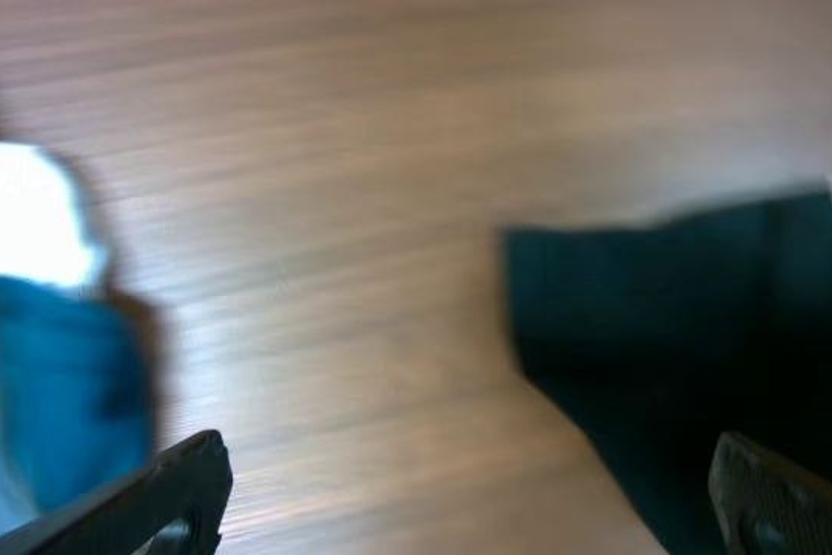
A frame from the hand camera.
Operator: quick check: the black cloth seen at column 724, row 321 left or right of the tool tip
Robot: right
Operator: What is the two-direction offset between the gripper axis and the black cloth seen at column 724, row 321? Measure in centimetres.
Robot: 17.2 right; 10.4 down
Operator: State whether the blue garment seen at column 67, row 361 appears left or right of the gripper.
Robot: left
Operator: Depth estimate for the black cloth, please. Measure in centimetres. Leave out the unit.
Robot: 34.0
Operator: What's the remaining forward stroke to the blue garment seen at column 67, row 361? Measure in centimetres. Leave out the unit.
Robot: 12.6
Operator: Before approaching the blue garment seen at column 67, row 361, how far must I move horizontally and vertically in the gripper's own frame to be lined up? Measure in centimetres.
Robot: 19.7 left; 6.9 down
